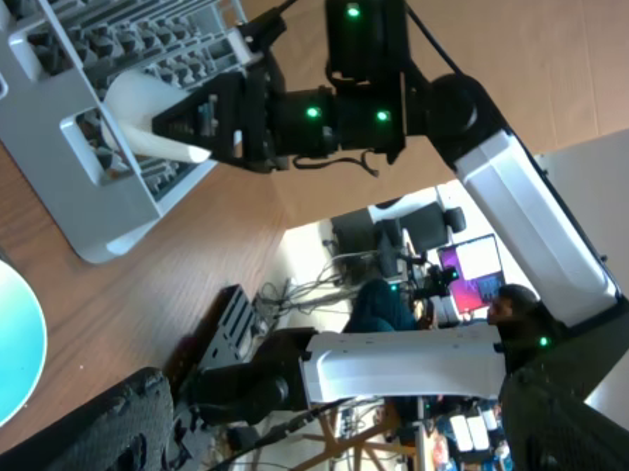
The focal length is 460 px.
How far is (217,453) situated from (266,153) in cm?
35.9

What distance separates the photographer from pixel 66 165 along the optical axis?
0.403m

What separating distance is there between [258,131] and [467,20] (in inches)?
24.46

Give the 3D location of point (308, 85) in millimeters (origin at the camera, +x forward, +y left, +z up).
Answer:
(886, 10, 292)

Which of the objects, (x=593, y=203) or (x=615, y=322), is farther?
(x=593, y=203)

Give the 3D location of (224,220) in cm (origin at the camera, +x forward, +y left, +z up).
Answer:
(74.3, 14.4, 2.5)

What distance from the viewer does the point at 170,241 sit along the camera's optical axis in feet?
1.942

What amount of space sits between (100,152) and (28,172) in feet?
0.208

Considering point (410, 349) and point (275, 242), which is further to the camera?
point (275, 242)

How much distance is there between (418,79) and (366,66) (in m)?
0.043

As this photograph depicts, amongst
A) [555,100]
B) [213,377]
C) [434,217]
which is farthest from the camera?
[434,217]

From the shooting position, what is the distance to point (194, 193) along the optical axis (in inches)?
26.83

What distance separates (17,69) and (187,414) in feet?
1.192

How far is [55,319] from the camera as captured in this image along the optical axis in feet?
1.326

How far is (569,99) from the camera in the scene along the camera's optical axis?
2.720 ft

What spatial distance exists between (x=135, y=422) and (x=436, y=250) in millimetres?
3375

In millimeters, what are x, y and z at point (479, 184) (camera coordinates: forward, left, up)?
(369, -135, 42)

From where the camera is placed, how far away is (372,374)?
454 millimetres

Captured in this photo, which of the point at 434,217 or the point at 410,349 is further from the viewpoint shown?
the point at 434,217

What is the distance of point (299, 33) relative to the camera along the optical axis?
846mm

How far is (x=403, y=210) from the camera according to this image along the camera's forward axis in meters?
3.307

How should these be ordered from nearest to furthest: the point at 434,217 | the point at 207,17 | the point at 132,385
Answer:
the point at 132,385 → the point at 207,17 → the point at 434,217

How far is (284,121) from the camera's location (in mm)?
368
